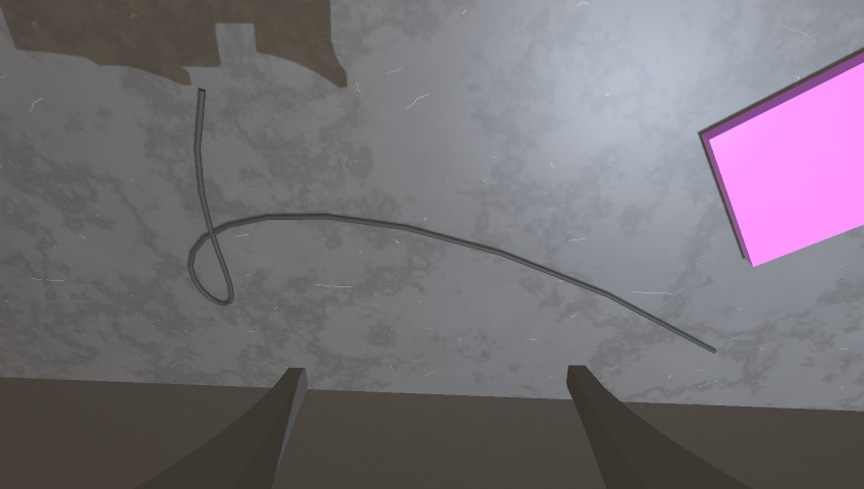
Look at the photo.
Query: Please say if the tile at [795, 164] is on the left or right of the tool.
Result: right
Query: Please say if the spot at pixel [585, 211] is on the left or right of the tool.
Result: right
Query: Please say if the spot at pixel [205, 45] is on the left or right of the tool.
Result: left
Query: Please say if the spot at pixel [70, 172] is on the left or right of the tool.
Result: left
